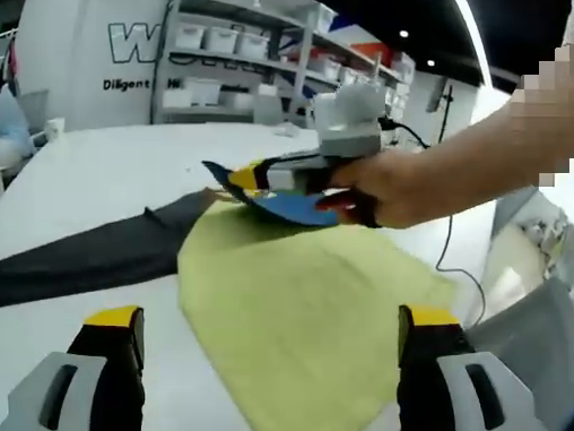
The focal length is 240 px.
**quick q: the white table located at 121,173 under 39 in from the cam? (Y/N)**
Y.

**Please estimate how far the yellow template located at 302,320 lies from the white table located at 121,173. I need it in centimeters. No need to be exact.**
48 cm.

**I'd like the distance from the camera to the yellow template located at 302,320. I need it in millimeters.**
238 mm.

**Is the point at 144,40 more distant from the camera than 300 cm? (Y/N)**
N.

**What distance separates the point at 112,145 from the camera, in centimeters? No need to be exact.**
58 cm.

